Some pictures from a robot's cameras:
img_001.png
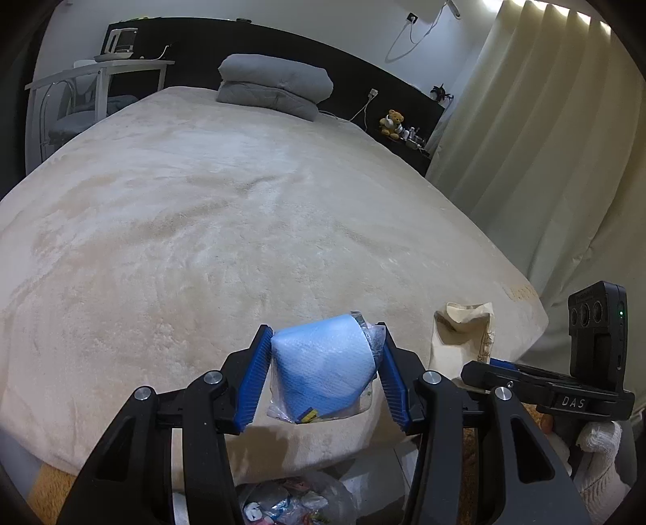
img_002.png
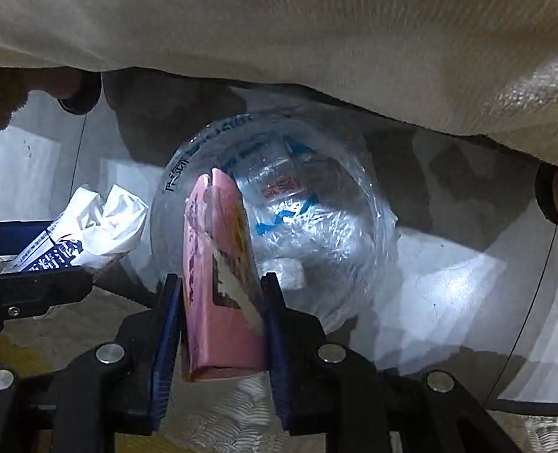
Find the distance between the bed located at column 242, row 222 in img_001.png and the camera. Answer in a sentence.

In camera coordinates, the bed located at column 242, row 222 in img_001.png has a depth of 33.3cm.

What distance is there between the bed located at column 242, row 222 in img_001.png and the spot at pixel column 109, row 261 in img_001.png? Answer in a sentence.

The bed located at column 242, row 222 in img_001.png and the spot at pixel column 109, row 261 in img_001.png sit about 19.0cm from each other.

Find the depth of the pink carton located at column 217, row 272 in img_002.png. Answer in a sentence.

The depth of the pink carton located at column 217, row 272 in img_002.png is 9.2cm.

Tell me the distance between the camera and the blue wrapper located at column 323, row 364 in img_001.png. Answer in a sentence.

Relative to the camera, the blue wrapper located at column 323, row 364 in img_001.png sits at a depth of 9.6cm.

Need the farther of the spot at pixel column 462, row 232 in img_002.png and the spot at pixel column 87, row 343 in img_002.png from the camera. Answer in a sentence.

For the spot at pixel column 462, row 232 in img_002.png versus the spot at pixel column 87, row 343 in img_002.png, the deeper object is the spot at pixel column 462, row 232 in img_002.png.

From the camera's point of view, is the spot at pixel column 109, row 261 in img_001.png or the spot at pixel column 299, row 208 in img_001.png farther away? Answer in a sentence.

Measured from the camera, the farther of the spot at pixel column 299, row 208 in img_001.png and the spot at pixel column 109, row 261 in img_001.png is the spot at pixel column 299, row 208 in img_001.png.

